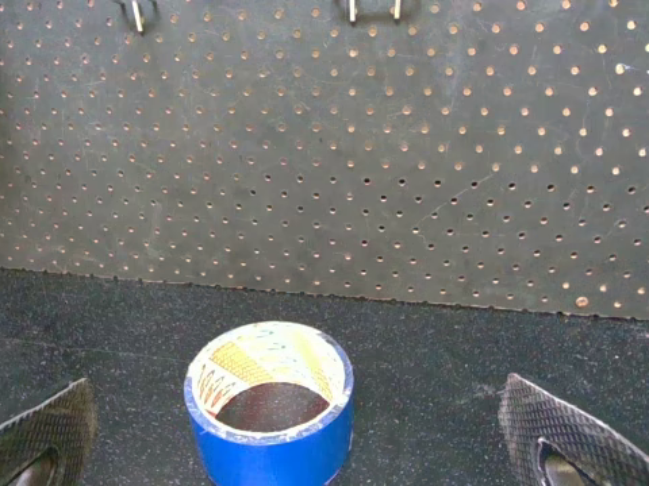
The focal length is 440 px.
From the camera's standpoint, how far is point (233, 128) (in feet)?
1.11

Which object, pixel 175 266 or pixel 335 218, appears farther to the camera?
pixel 175 266

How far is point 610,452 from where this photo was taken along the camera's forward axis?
7.0 cm

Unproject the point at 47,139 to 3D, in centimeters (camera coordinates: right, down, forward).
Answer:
(-23.8, -8.9, 36.5)

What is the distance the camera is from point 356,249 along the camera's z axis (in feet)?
1.20

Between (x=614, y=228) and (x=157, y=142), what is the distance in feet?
1.15

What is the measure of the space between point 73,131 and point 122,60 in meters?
0.08

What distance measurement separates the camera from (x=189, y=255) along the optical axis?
1.284 ft

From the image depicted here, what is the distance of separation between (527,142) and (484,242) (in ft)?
0.26

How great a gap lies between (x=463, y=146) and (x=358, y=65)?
0.305 ft

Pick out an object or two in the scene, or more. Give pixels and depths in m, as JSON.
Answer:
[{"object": "tape roll", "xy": [271, 402], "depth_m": 0.286}]

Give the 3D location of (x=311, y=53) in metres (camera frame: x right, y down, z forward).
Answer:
(-0.009, -0.133, 0.310)

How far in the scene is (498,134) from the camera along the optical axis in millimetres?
314

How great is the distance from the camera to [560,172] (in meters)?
0.32

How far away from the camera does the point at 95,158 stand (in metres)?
0.37

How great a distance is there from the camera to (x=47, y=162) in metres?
0.37

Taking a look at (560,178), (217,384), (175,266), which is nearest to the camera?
(217,384)

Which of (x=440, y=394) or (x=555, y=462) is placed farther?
(x=440, y=394)
